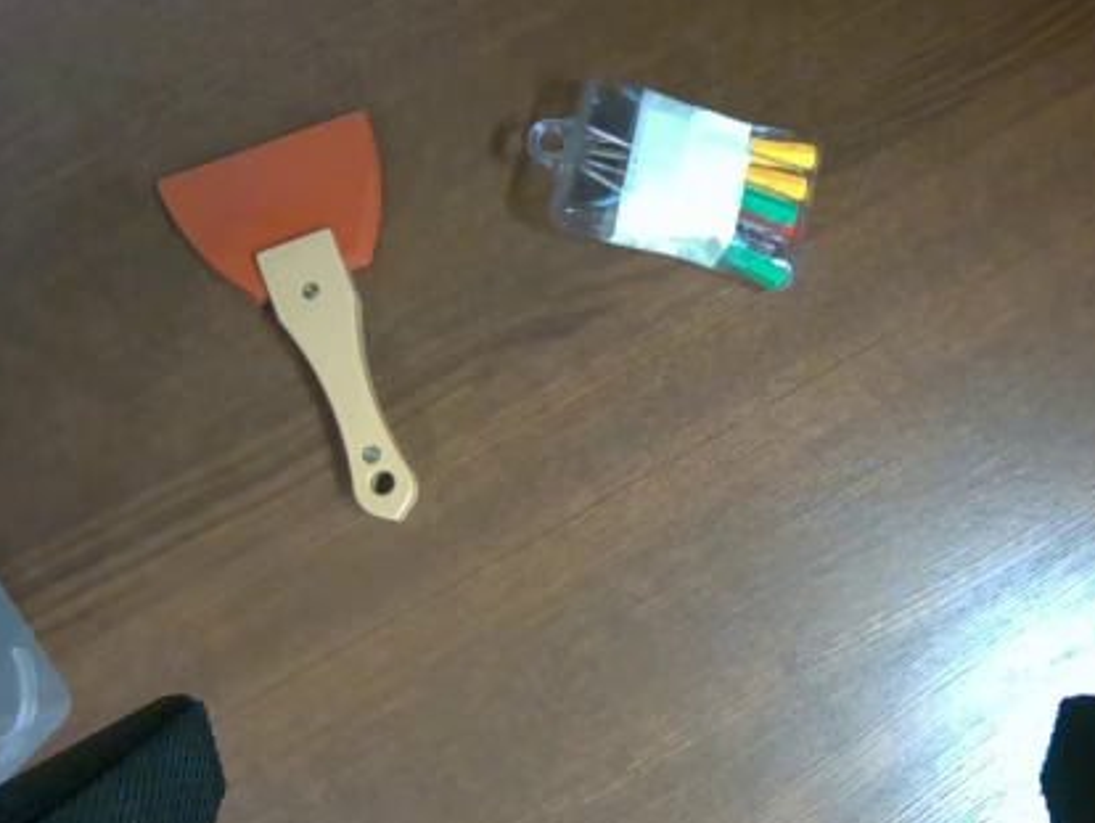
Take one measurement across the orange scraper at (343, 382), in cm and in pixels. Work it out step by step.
Actual span ≈ 18.1 cm
Opposite edges: (261, 147), (392, 519)
Span in pixels = √((392 − 261)² + (519 − 147)²) = 394 px
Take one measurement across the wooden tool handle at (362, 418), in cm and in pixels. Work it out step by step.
Actual span ≈ 12.9 cm
Opposite edges: (292, 242), (402, 518)
Span in pixels = √((402 − 292)² + (518 − 242)²) = 297 px
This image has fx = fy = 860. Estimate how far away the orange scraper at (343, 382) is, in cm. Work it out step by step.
Depth = focal length × actual span ÷ span in pixels = 860 × 18.1 ÷ 394 = 39.5 cm
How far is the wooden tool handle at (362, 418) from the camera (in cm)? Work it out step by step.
Depth = focal length × actual span ÷ span in pixels = 860 × 12.9 ÷ 297 = 37.4 cm
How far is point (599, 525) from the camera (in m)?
0.380
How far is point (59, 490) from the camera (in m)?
0.371
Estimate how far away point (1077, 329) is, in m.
0.402
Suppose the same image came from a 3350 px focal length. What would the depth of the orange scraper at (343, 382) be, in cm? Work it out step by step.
Depth = focal length × actual span ÷ span in pixels = 3350 × 18.1 ÷ 394 = 153.9 cm
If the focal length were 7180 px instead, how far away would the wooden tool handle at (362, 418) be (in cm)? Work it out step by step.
Depth = focal length × actual span ÷ span in pixels = 7180 × 12.9 ÷ 297 = 311.9 cm
